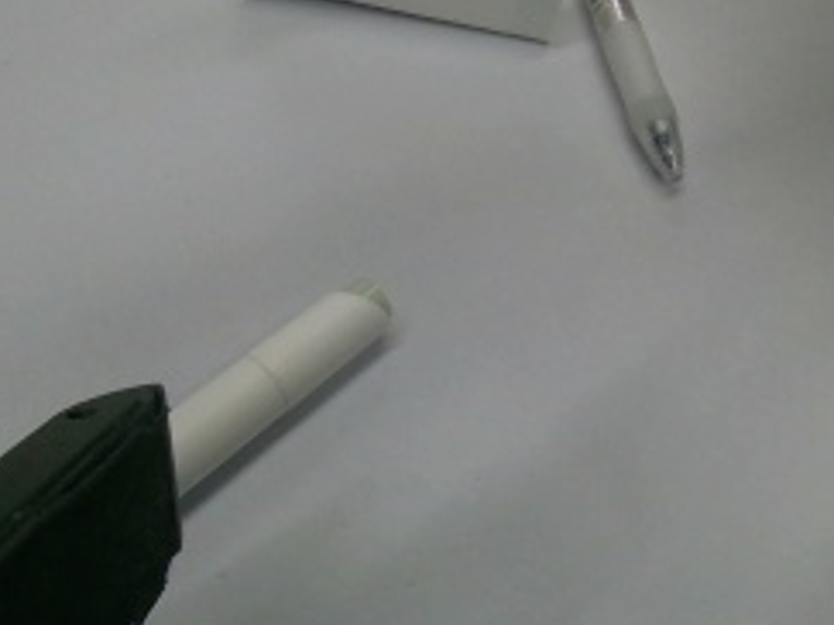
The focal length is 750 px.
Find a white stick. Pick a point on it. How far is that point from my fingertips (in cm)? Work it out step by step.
Where the fingertips would meet: pixel (503, 417), depth ≈ 11.4 cm
White stick: pixel (279, 372), depth ≈ 13.1 cm
Forward = object depth - fingertip depth = 13.1 - 11.4 = 1.7 cm
Right of the fingertips ≈ -3.8 cm
Down from the fingertips ≈ -0.7 cm
Distance = sqrt(forward^2 + right^2 + down^2) = sqrt(1.7^2 + (-3.8)^2 + (-0.7)^2) = 4.2 cm
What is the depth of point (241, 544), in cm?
12.5
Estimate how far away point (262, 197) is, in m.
0.168
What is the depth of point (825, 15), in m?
0.233
